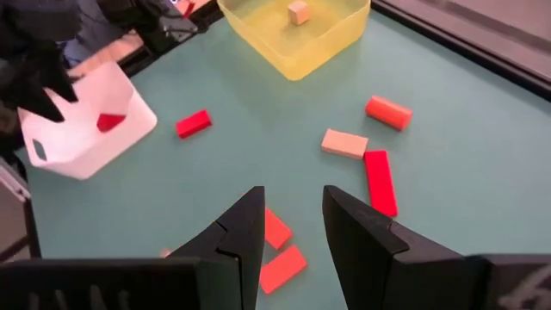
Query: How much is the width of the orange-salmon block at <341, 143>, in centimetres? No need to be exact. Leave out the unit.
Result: 3
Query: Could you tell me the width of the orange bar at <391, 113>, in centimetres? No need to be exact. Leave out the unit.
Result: 3
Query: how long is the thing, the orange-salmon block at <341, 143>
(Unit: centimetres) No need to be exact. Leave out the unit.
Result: 6
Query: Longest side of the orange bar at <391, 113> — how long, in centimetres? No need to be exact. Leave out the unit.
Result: 6
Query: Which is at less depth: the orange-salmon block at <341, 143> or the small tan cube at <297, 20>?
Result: orange-salmon block
